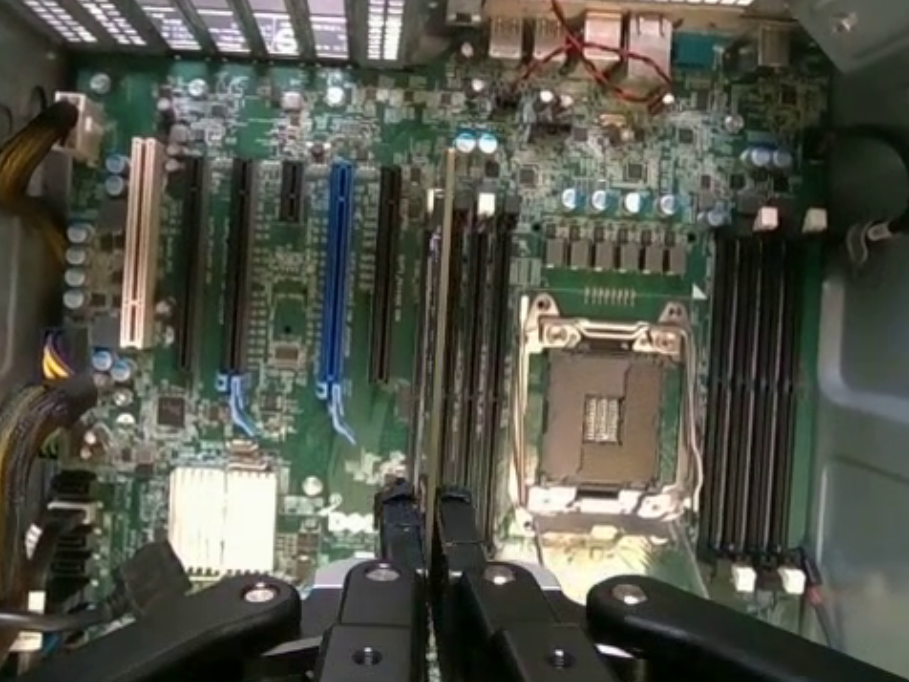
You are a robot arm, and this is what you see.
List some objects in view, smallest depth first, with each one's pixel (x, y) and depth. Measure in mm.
white PCI slot: [146, 184]; 302 mm
blue expansion slot: [329, 383]; 304 mm
black memory slot: [195, 209]; 307 mm
black memory slot: [388, 224]; 308 mm
black memory slot: [291, 193]; 308 mm
black memory slot: [237, 293]; 309 mm
black memory slot: [789, 381]; 312 mm
black memory slot: [715, 514]; 313 mm
black memory slot: [770, 318]; 313 mm
black memory slot: [738, 484]; 314 mm
green motherboard: [295, 293]; 317 mm

